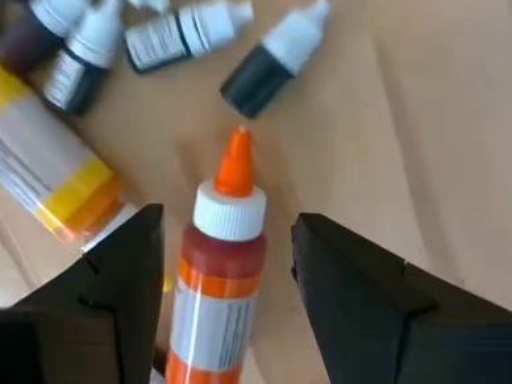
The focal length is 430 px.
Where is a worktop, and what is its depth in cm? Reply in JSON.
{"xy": [454, 108], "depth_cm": 15.9}
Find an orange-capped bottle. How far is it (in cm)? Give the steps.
Location: (217, 266)
Edges: (180, 252), (263, 265)
Span in pixels = sqrt((263 - 180)**2 + (265 - 252)**2) = 84 px
Physical span ~ 3.1 cm
Distance = focal length * physical span / span in pixels = 430 * 3.1 / 84 = 15.9 cm
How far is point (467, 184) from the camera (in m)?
0.167
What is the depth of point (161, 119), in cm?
18.0
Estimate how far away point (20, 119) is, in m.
0.160
